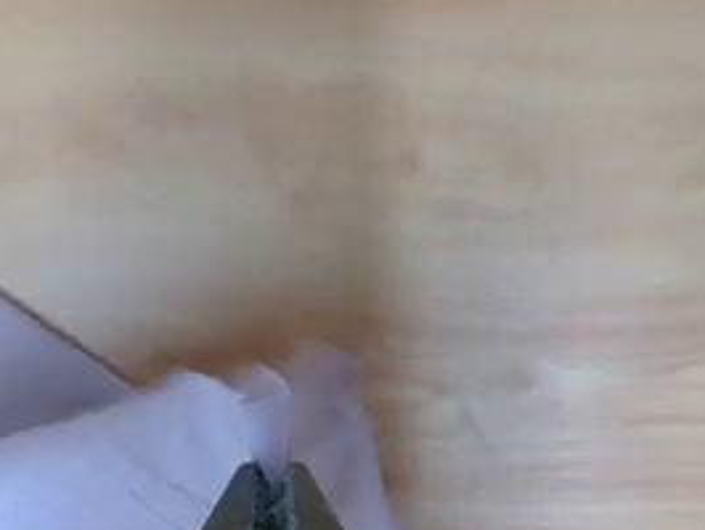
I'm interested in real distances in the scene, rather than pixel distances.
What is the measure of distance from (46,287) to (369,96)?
13.3 cm

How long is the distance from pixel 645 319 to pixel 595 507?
6.8 centimetres

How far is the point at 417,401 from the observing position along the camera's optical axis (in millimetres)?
360

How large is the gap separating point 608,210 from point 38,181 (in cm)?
19.6

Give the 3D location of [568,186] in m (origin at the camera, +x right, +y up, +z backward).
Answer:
(0.071, 0.025, -0.349)

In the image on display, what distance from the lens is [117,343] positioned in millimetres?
364

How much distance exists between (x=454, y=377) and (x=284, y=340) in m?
0.060

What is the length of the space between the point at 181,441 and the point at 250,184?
0.091 metres

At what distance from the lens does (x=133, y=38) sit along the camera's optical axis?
13.87 inches

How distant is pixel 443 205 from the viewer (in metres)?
0.352

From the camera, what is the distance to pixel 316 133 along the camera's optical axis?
35.2cm

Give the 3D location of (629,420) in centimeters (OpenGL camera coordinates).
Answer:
(9.5, -5.4, -35.7)

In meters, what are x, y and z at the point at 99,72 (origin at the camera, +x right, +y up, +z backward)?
(-0.087, 0.066, -0.354)

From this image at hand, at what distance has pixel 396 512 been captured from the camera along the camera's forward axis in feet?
1.195

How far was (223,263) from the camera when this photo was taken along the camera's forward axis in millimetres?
359

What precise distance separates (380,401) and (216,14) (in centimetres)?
14.4

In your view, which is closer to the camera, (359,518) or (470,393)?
(359,518)

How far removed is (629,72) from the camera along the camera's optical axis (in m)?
0.344

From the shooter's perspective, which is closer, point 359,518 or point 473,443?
point 359,518

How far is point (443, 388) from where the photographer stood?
0.359 m
